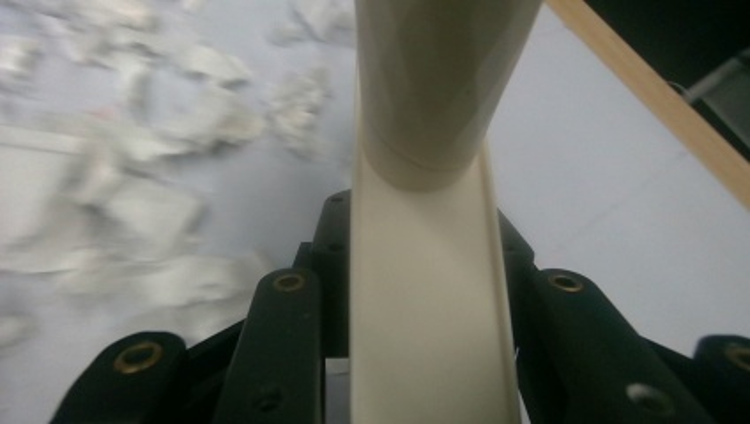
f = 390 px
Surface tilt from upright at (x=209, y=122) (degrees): 90
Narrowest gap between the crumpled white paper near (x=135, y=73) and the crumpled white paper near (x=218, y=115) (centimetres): 0.8
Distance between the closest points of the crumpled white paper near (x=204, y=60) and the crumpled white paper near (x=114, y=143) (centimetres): 3.5
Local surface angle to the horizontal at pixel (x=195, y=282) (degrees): 2
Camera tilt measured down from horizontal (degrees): 57
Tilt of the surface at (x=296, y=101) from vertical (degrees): 89
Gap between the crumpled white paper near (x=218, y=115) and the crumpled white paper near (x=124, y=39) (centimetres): 2.5
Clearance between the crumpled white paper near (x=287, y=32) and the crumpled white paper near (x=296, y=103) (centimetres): 1.8
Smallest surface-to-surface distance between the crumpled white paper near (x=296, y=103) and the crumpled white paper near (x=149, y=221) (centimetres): 4.4
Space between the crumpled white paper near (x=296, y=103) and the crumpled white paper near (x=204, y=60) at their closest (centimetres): 1.3
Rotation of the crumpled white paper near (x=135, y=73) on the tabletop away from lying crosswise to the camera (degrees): 80
